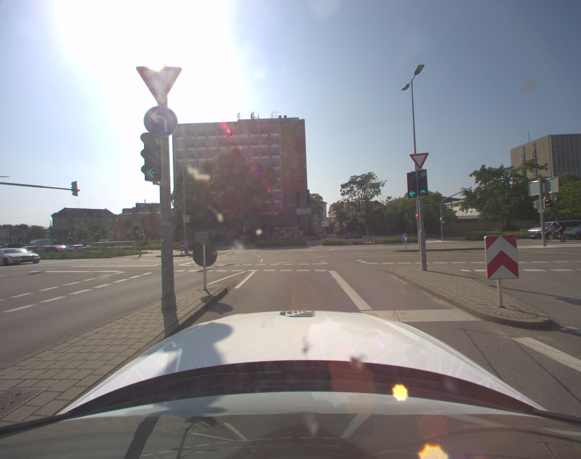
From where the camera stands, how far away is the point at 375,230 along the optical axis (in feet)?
160

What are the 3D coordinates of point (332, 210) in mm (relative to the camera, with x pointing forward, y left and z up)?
(69272, -12073, 5684)

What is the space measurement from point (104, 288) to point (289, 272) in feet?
19.9

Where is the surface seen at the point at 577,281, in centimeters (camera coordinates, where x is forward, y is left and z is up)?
(556, -725, -135)

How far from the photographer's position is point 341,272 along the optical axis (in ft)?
25.7

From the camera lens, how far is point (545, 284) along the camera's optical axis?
17.8ft

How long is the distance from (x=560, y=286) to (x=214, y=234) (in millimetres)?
58799

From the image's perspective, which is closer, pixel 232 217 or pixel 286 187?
pixel 232 217

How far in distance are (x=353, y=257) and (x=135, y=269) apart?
11520mm

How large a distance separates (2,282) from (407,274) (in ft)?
53.5

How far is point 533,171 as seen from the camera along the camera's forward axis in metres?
34.1

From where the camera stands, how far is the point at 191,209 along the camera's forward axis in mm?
41786

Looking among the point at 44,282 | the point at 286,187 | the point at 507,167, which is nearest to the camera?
the point at 44,282

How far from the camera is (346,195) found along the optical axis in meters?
62.1

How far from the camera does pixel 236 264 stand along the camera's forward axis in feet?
37.2

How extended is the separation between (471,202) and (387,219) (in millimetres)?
17388

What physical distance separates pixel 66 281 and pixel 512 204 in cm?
4809

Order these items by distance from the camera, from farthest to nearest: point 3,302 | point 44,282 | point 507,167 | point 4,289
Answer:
point 507,167 → point 44,282 → point 4,289 → point 3,302

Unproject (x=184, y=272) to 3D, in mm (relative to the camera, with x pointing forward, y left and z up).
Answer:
(9261, 4689, -1872)

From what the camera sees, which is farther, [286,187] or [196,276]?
[286,187]

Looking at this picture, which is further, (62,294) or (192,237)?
(192,237)

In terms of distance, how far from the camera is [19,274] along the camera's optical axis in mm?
11645

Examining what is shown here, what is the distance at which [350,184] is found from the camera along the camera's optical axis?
5587 centimetres
